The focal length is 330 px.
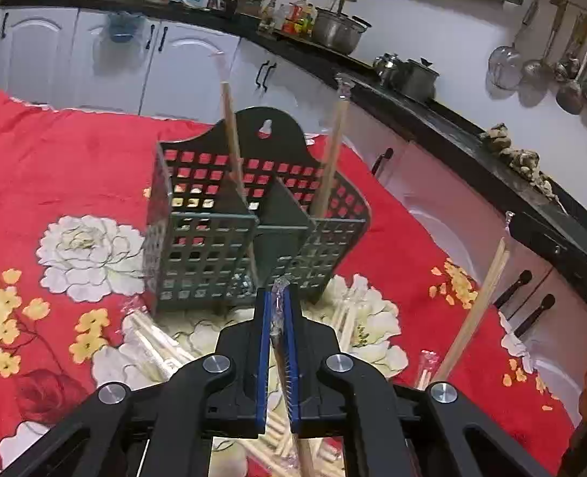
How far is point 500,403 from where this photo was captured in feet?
0.989

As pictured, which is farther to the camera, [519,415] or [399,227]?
[399,227]

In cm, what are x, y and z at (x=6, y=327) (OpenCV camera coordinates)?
(-21.1, 7.1, 17.2)

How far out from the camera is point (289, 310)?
4.13 inches

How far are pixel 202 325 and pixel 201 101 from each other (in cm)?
157.3

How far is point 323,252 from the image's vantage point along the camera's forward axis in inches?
11.44

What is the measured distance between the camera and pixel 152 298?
0.243 m

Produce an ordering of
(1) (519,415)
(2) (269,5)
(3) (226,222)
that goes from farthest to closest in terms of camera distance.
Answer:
(2) (269,5) → (1) (519,415) → (3) (226,222)

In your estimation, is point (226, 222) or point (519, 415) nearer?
point (226, 222)

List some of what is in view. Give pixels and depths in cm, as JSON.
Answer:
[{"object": "dark green slotted caddy", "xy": [207, 255], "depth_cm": 23.2}]

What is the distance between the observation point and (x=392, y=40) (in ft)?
4.343

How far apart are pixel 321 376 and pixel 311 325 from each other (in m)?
0.024

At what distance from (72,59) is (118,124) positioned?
116.9 centimetres

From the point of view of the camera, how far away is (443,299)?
0.425 metres

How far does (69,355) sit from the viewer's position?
18.6 centimetres

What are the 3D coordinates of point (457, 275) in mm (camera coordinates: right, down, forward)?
(255, 59, 472)

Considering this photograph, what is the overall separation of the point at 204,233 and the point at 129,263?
0.109m

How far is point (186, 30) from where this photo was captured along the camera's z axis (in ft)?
4.204
